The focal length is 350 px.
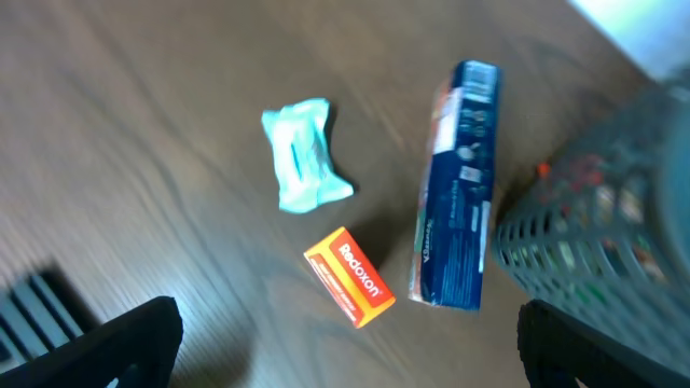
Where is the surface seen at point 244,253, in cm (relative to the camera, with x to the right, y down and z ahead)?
(-11.7, 6.8, 39.5)

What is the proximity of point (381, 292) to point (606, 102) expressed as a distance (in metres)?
0.441

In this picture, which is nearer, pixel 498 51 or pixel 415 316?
pixel 415 316

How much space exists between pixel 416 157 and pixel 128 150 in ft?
1.123

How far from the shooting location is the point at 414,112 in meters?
0.446

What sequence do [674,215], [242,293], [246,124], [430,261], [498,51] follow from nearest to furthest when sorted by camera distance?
[674,215] < [430,261] < [242,293] < [246,124] < [498,51]

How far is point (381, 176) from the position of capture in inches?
16.79

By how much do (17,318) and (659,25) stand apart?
0.811 metres

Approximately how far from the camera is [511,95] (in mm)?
464

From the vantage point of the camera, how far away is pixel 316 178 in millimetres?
378

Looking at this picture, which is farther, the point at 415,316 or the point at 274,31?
the point at 274,31

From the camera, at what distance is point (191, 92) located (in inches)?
16.74

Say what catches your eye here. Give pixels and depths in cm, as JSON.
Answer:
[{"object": "crumpled teal packet", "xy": [305, 156], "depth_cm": 38.1}, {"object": "orange box", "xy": [350, 277], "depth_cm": 25.9}, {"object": "long blue box", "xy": [458, 189], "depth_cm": 35.9}]

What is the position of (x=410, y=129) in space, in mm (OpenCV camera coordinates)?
(79, -81, 441)

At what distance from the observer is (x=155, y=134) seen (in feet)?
1.352

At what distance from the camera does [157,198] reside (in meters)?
0.398

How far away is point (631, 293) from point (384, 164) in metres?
0.269

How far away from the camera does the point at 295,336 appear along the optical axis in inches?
15.11
